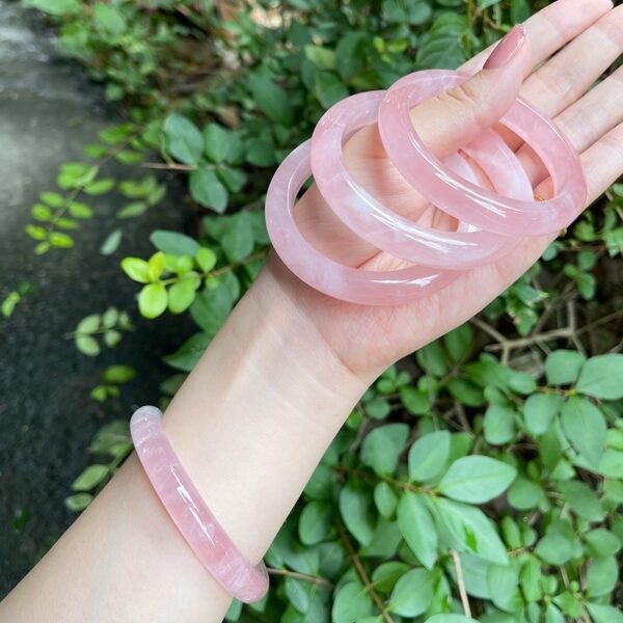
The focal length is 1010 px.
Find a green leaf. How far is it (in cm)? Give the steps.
Position in the image: (477, 479)
Endpoints: (438, 486), (516, 472)
Span in the image = √((516 - 438)² + (486 - 472)²) = 79 px
Physical span ≈ 3.8 cm
Depth = focal length · physical span / span in the image = 1010 · 3.8 / 79 = 48.6 cm
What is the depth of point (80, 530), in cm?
48.0
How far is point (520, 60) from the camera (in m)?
0.45
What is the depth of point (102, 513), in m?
0.48
